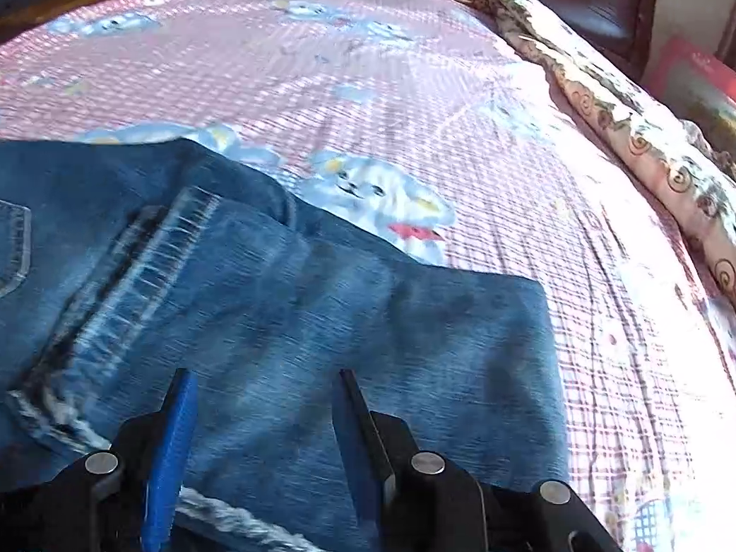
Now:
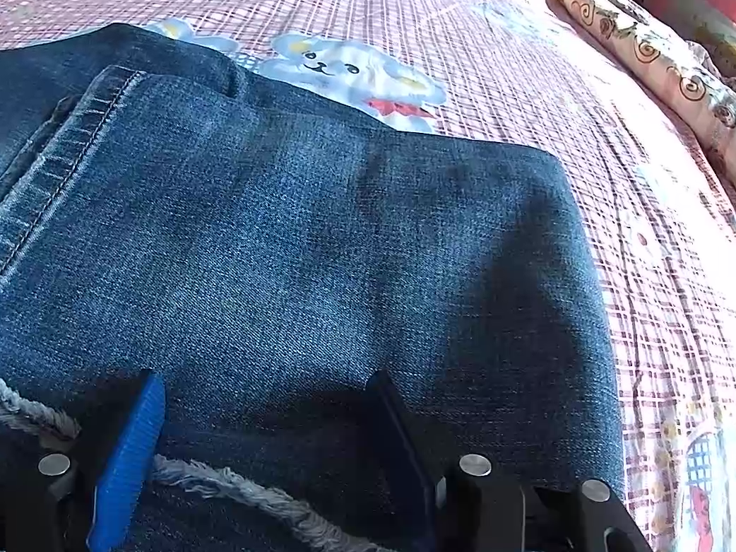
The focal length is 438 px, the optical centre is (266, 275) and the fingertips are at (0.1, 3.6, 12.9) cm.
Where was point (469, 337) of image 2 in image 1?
[469, 417]
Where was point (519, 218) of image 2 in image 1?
[510, 335]
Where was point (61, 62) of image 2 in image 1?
[134, 169]
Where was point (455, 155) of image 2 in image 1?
[462, 285]
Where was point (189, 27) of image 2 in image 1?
[237, 136]
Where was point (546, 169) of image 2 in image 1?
[532, 298]
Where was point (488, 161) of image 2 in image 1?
[488, 291]
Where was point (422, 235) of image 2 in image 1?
[435, 344]
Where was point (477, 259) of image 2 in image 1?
[477, 361]
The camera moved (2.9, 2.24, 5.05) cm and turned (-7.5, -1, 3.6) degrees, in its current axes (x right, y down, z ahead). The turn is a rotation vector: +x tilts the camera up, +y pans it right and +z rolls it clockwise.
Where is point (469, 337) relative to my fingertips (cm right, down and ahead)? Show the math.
Match in image 1: (469, 417)
Lens distortion: too large to triangulate
Depth by eye ≈ 12.1 cm
Right of the camera ≈ 6.1 cm
Down from the camera ≈ 1.9 cm
Offset = (right, down, depth) - fingertips = (6.1, 1.9, 12.1) - (0.1, 3.6, 12.9) = (6.0, -1.7, -0.8) cm
Would the fingertips close on that exact spot? no
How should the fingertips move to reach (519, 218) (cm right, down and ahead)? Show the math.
Match in image 1: (510, 335)
Lens distortion: too large to triangulate
Depth by eye ≈ 14.1 cm
Right of the camera ≈ 9.3 cm
Down from the camera ≈ -2.1 cm
Offset = (right, down, depth) - fingertips = (9.3, -2.1, 14.1) - (0.1, 3.6, 12.9) = (9.2, -5.7, 1.2) cm
Would the fingertips close on that exact spot? no
